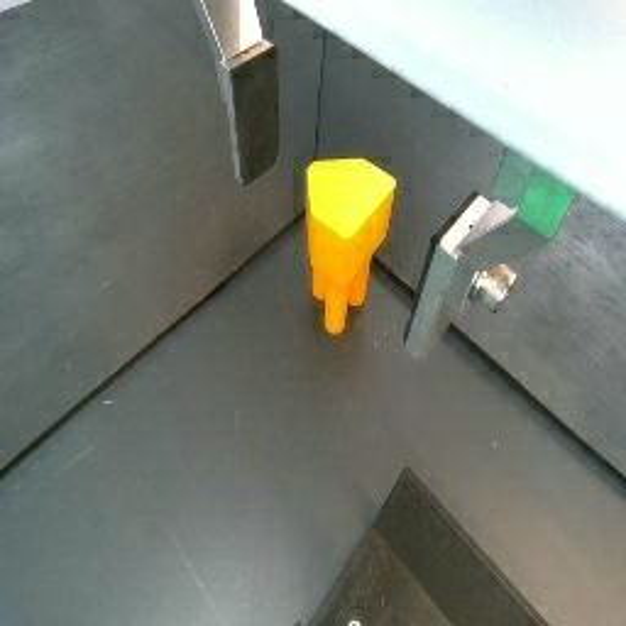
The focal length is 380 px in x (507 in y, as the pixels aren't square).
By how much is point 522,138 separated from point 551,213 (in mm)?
29

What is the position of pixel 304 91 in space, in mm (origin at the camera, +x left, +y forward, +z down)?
(1, 398, -175)

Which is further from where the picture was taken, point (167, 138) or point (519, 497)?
point (167, 138)

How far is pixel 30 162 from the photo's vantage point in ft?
0.918

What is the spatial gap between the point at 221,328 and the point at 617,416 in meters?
0.313

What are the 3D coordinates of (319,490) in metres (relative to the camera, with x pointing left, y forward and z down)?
(-0.010, 0.280, 0.096)

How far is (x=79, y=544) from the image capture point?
26.2 cm

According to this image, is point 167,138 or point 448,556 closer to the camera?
point 448,556

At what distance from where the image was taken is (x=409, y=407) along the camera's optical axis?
310 millimetres

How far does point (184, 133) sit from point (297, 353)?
17.6 cm

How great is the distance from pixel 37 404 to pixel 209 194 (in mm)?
187

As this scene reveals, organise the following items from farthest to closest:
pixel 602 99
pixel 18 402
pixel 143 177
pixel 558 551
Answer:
pixel 143 177
pixel 18 402
pixel 558 551
pixel 602 99

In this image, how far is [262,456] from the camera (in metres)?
0.291

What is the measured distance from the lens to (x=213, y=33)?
0.438 feet

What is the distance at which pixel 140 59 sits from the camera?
316mm

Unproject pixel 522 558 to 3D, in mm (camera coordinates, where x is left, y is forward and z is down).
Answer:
(-147, 258, 124)

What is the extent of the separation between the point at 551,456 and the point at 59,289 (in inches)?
15.34

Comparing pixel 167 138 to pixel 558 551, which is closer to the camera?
pixel 558 551

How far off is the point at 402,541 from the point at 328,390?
103 millimetres

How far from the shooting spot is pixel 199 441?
11.66 inches

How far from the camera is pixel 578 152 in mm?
62

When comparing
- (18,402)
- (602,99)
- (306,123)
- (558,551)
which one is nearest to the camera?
(602,99)

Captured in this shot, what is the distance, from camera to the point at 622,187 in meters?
0.060
